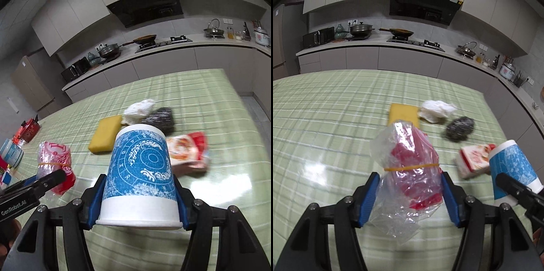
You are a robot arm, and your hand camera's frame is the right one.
Q: Compute the depth of the carton located at (473,159) in camera coordinates. (in centimetres) Return JSON.
A: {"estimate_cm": 20.4}
Q: need distance the carton located at (473,159) to the point at (449,148)
(in centimetres) Return JSON.
A: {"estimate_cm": 6.2}
Q: Tell me which of the point at (333,138) and the point at (341,44) is more distant from the lens. Return JSON.
A: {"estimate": "point at (341,44)"}
Q: At what distance from the camera does the point at (372,152) appear? (in centimetres) Return JSON.
A: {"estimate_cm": 10.2}
